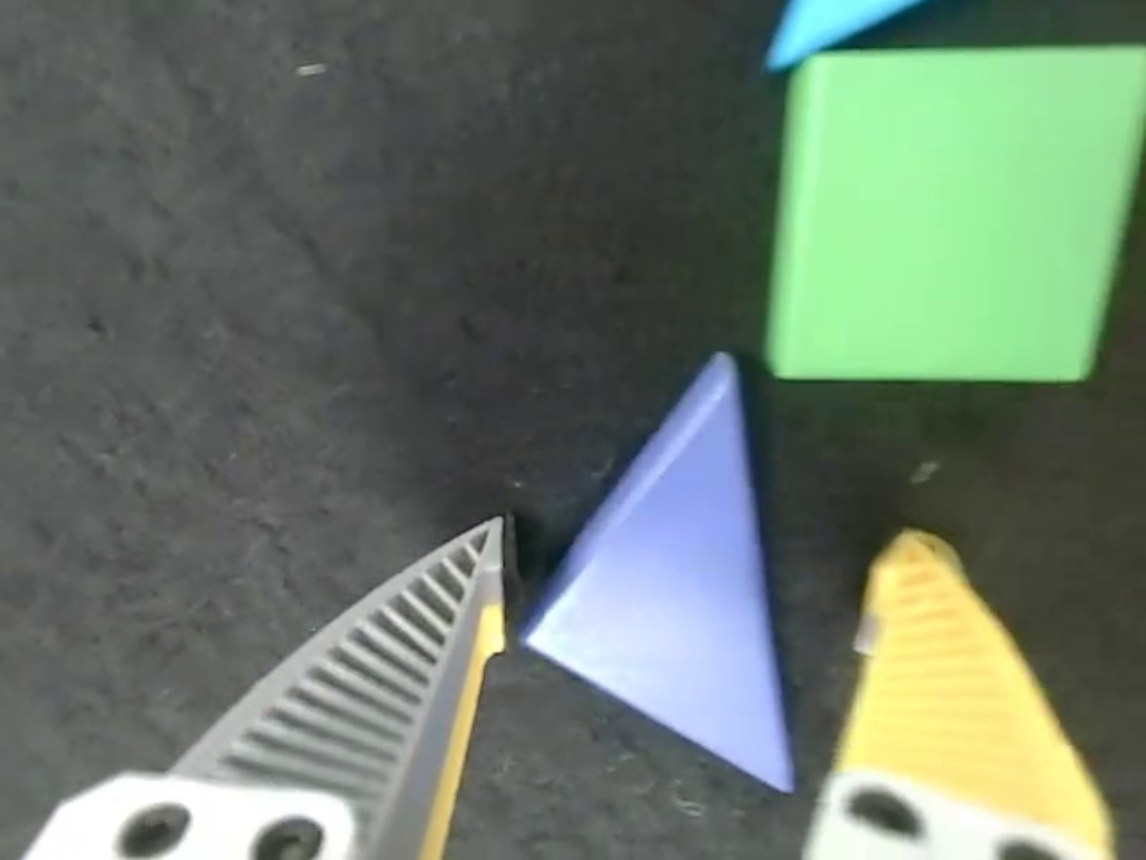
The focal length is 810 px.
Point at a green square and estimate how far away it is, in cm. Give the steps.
Pixel: (939, 214)
Opposite edges: (779, 210), (1126, 214)
Size in the image = sqrt((1126 - 779)**2 + (214 - 210)**2) = 347 px
Actual size ~ 3.5 cm
Distance = focal length * actual size / size in the image = 810 * 3.5 / 347 = 8.2 cm
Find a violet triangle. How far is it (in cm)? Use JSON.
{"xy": [679, 601], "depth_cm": 10.6}
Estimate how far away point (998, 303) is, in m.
0.089
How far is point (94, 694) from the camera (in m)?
0.122
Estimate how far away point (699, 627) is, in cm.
10.7
